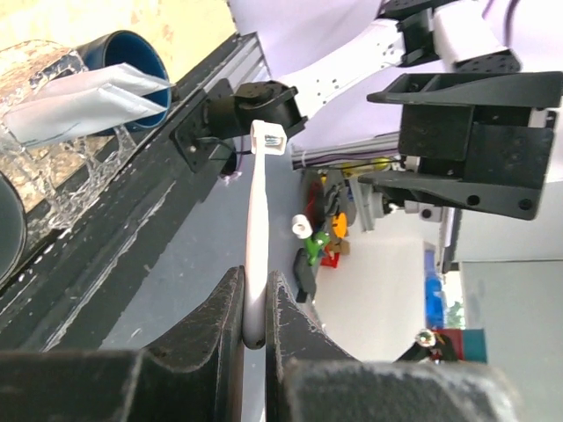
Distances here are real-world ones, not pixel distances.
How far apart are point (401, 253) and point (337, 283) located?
58.6 centimetres

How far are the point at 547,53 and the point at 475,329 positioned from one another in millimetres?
2580

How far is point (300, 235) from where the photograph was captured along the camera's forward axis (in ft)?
2.869

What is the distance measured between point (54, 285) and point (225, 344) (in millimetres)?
338

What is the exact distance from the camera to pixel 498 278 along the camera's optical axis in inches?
122.26

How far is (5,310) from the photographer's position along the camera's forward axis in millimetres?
307

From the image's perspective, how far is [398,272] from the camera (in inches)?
119.63

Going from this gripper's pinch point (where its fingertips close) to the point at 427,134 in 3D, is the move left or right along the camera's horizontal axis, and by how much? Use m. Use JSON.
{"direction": "right", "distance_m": 0.115}

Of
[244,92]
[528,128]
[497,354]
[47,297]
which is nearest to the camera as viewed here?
[528,128]

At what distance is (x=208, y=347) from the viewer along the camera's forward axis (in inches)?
2.92

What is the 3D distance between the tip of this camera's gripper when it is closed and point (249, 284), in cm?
2.6

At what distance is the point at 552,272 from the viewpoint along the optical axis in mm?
2998

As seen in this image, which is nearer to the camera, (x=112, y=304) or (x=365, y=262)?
(x=112, y=304)

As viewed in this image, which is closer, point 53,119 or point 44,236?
point 53,119

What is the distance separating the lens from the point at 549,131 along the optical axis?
242mm

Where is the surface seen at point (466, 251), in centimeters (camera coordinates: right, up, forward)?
(156.6, -34.7, 321.3)

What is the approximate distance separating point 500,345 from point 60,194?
320.4 centimetres

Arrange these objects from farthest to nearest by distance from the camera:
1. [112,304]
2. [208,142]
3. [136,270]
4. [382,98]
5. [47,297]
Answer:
[208,142] > [136,270] > [112,304] > [47,297] > [382,98]

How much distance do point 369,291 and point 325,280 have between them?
15.34 inches

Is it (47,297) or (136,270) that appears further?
(136,270)

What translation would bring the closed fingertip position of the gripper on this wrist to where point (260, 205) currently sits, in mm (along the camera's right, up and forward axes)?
(-1, 28, 27)

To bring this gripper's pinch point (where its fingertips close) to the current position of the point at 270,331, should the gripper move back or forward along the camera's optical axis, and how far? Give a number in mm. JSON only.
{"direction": "back", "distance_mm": 61}

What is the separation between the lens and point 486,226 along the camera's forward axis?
2982mm

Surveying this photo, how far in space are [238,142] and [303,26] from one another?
0.285m

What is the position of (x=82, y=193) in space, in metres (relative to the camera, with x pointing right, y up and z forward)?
(-0.156, 0.013, 0.293)

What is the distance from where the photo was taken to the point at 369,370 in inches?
1.25

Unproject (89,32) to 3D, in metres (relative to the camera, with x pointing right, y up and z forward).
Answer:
(-0.210, 0.196, 0.410)
